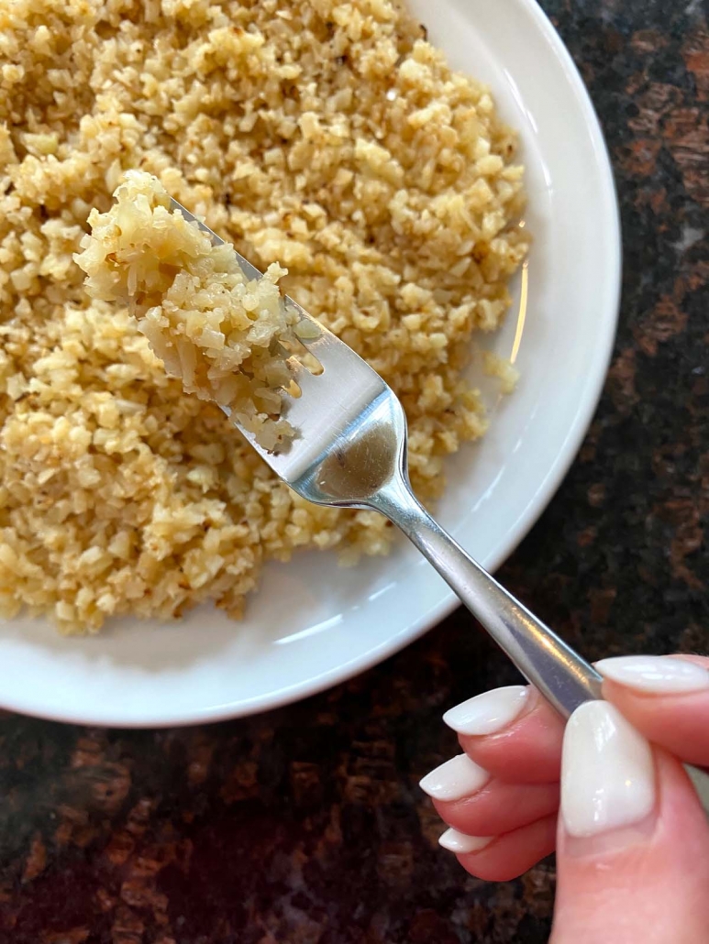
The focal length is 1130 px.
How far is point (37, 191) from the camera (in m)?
0.231
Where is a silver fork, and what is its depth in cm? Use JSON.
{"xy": [380, 483], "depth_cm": 21.0}
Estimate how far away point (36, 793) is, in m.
0.263
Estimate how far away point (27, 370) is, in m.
0.235
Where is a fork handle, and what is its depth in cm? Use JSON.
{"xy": [494, 607], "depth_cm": 18.5}
